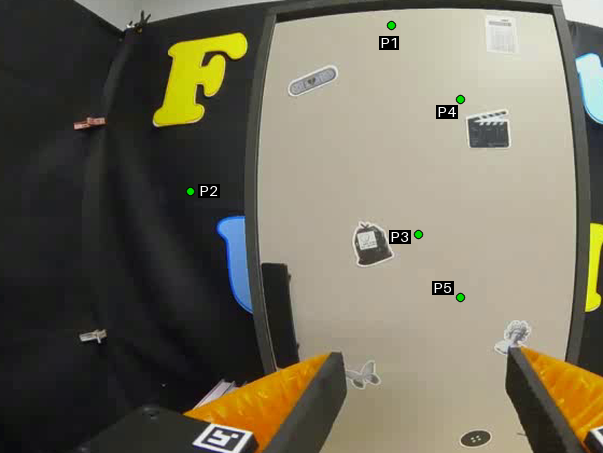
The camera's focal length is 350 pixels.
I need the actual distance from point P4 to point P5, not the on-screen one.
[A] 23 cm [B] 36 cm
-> A
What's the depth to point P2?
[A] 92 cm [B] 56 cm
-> A
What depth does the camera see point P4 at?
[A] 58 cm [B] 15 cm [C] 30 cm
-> C
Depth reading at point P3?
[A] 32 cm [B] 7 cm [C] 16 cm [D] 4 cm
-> A
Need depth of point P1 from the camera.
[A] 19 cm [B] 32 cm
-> B
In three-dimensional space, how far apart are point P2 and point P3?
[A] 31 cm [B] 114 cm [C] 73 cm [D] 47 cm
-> C
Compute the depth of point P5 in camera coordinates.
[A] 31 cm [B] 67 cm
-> A
